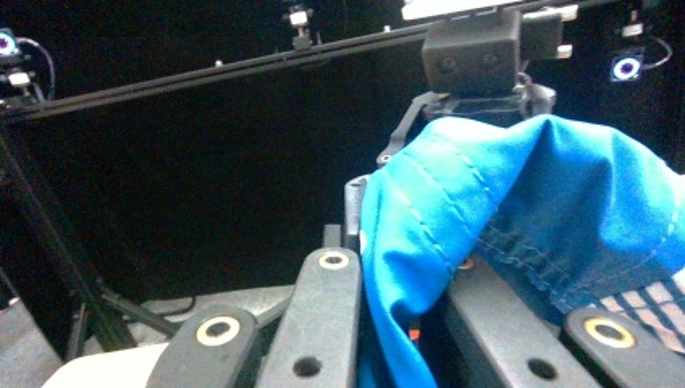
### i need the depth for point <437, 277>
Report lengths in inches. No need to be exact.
It's about 3in away.

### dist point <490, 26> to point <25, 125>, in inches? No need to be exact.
It's about 58in.

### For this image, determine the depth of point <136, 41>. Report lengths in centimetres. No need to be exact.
The camera is 111cm from point <136, 41>.

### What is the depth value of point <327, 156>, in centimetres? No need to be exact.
Maybe 120cm.

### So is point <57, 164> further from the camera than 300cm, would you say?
No.

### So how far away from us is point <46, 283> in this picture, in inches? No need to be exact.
Roughly 47in from the viewpoint.

